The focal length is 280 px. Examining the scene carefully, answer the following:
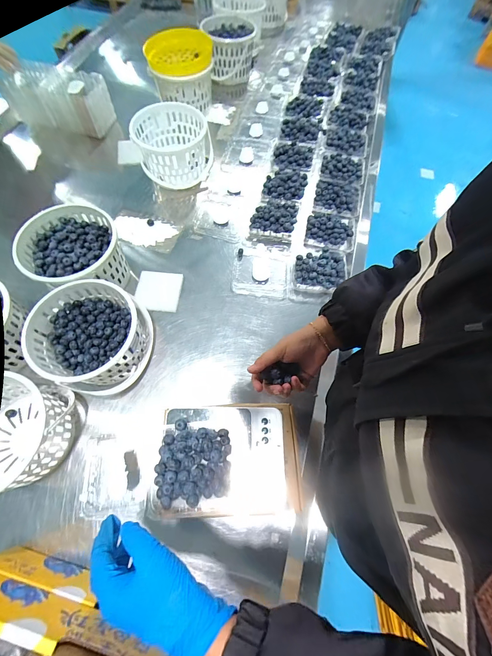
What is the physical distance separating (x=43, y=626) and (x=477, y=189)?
581 mm

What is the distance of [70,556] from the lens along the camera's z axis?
1.424 ft

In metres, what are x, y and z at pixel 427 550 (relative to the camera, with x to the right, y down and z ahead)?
(0.101, 0.124, 0.154)

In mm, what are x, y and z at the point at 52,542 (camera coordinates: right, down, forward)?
(-311, 347, 445)

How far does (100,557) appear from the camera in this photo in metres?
0.268

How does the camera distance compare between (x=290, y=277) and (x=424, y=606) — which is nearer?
(x=424, y=606)

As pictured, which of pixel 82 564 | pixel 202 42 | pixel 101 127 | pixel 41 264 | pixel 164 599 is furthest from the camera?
pixel 101 127

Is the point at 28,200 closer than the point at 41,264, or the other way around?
the point at 41,264

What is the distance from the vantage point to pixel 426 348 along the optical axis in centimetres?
18.9

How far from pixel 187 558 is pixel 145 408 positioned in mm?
248

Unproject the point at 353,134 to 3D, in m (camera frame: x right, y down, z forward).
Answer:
(0.321, -0.579, 0.827)

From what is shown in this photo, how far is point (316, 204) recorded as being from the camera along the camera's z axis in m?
0.711

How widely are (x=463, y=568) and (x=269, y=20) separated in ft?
6.084

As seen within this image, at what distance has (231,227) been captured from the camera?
26.62 inches

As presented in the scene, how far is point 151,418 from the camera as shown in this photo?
0.523 metres

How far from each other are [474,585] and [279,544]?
38.3 cm

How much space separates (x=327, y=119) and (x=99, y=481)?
109.7 centimetres

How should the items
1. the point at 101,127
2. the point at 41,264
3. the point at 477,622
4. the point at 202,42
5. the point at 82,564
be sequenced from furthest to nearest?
the point at 101,127, the point at 202,42, the point at 41,264, the point at 82,564, the point at 477,622

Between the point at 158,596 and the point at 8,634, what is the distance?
7.00 inches

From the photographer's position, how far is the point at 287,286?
603 mm

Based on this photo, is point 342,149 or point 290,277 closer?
point 290,277

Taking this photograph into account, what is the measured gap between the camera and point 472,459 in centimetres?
14.5

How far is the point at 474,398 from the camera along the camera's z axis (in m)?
0.154
